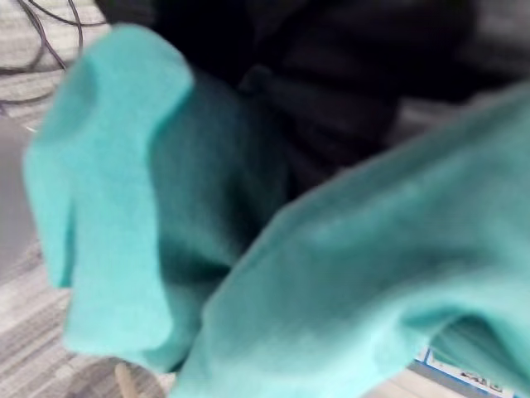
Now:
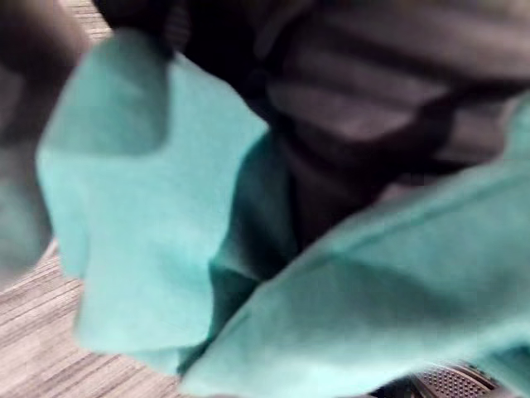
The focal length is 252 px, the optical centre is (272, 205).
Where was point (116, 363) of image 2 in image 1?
hidden
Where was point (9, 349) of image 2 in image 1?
[34, 272]
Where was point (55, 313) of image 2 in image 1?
hidden
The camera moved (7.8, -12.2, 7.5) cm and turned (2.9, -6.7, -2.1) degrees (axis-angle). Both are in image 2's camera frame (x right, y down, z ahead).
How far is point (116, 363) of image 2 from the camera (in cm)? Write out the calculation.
In image 1: hidden, so can't triangulate
Estimated depth ≈ 55.2 cm
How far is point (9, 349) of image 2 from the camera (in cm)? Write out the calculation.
In image 1: (34, 272)
Lens distortion: too large to triangulate
Estimated depth ≈ 44.4 cm
